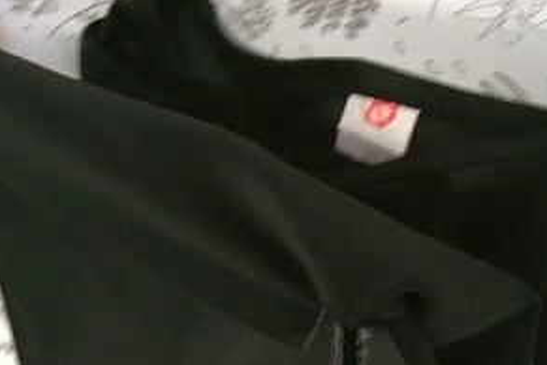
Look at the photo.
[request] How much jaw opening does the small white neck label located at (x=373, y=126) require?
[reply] 1.1 in
